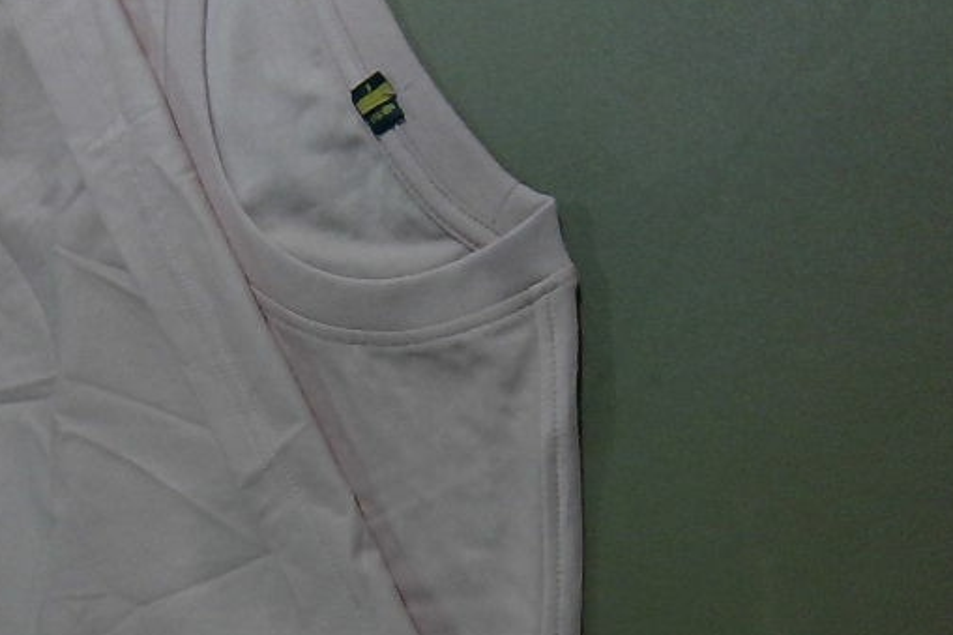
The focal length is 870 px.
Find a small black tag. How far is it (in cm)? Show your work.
Pixel: (375, 100)
Edges: (364, 81), (394, 126)
Span in pixels = sqrt((394 - 364)^2 + (126 - 81)^2) = 54 px
Physical span: about 1.8 cm
Depth = focal length * physical span / span in pixels = 870 * 1.8 / 54 = 29.0 cm
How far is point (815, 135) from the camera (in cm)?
22.1
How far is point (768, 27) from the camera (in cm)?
22.4
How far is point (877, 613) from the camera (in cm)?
21.9
